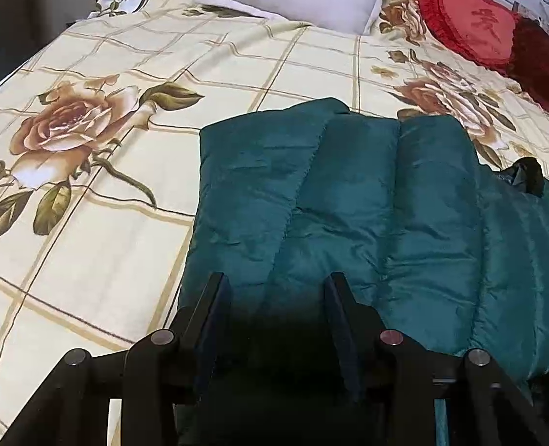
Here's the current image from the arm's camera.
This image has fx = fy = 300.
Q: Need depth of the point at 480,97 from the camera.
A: The camera is 420 mm from the point at 480,97.
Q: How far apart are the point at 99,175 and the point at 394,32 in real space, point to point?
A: Estimated: 765 mm.
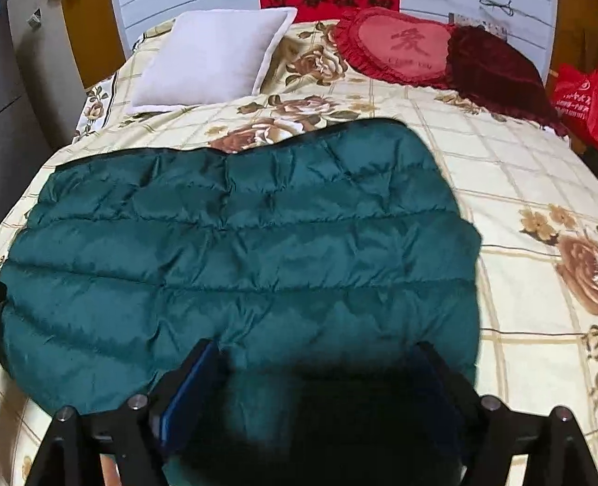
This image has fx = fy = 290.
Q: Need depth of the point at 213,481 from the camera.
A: The camera is 85 mm from the point at 213,481.
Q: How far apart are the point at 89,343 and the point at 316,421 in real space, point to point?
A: Estimated: 124 mm.
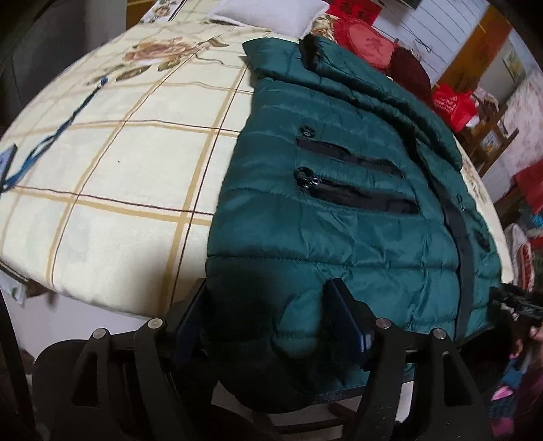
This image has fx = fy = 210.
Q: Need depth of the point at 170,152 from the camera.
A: The camera is 159 mm from the point at 170,152.
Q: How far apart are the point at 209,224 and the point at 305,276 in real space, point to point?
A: Estimated: 76 mm.
